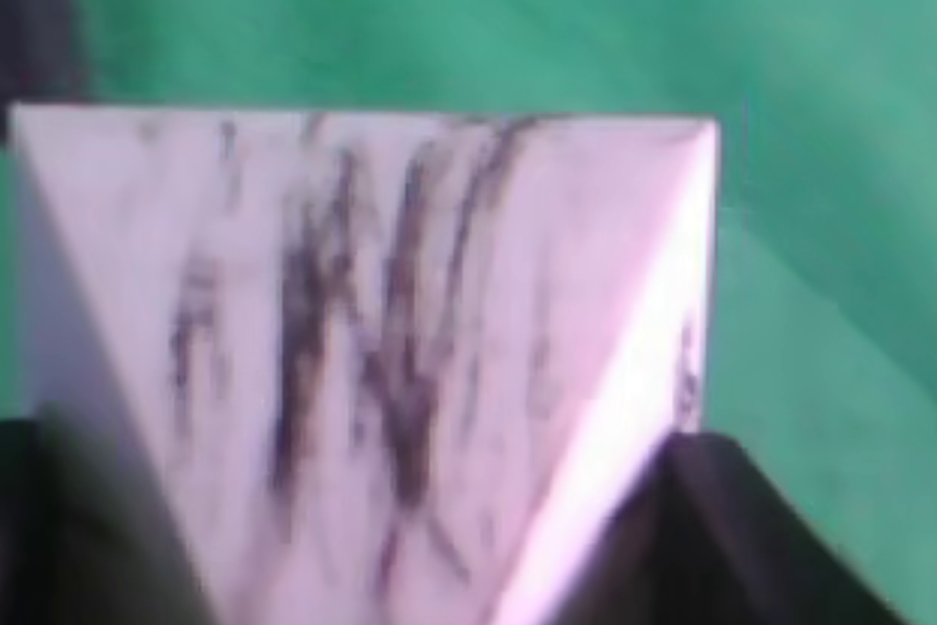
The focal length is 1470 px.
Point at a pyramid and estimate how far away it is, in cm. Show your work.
Position in the image: (361, 368)
Edge pixels: (63, 489), (634, 500)
Size in the image = √((634 − 63)² + (500 − 489)²) = 571 px
Physical size ≈ 4.1 cm
Depth = focal length × physical size / size in the image = 1470 × 4.1 / 571 = 10.6 cm
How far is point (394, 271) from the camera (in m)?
0.102
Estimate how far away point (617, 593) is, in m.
0.105
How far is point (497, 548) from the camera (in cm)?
9.7
